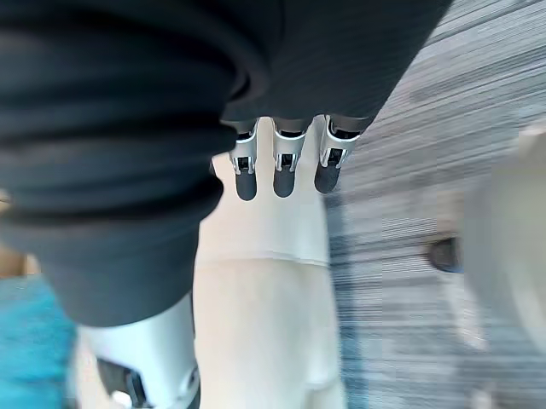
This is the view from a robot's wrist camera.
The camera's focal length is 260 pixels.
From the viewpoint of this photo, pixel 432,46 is 563 millimetres away.
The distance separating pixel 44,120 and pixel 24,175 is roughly 11 millimetres.
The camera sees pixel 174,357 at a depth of 67 millimetres.
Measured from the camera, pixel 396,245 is 547 millimetres away.
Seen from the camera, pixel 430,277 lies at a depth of 513 millimetres.
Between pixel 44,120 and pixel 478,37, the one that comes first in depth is pixel 44,120.
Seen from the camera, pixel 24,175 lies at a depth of 43 millimetres.
